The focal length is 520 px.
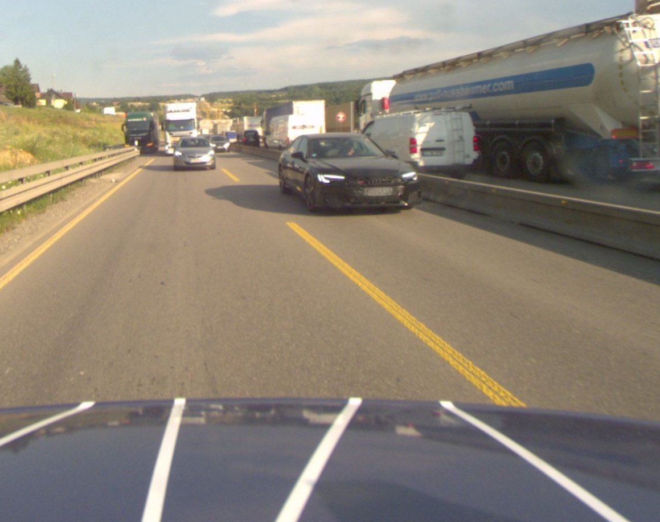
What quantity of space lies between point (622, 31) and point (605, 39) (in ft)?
1.51

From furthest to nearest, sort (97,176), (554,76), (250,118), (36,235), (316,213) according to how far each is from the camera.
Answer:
1. (250,118)
2. (97,176)
3. (554,76)
4. (316,213)
5. (36,235)

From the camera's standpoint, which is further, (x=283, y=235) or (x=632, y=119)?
(x=632, y=119)

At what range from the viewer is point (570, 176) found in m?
14.0

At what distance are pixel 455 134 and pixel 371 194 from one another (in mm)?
4598

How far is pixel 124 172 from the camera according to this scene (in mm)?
20703

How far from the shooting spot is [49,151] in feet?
82.8

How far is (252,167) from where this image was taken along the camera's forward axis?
23.1 metres

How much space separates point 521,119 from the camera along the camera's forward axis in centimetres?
1537

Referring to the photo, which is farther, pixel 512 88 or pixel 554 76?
pixel 512 88

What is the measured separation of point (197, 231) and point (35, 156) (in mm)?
20235

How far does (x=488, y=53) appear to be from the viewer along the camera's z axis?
16065 millimetres

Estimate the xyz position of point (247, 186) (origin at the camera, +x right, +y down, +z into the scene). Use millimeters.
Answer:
(-2435, -2124, 15321)

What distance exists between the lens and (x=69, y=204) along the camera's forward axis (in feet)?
37.1

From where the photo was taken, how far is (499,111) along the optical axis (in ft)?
52.3

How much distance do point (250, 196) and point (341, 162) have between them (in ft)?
10.0

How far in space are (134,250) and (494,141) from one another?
12.3 meters

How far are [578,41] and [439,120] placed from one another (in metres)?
3.48

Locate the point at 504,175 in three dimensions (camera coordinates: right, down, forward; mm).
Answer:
(4550, -2467, 16086)

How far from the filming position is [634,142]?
41.2ft

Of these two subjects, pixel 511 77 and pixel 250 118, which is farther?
pixel 250 118

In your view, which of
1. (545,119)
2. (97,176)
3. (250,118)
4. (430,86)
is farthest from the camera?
(250,118)

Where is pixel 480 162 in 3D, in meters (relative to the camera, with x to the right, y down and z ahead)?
(3.51, -2.50, 14.13)
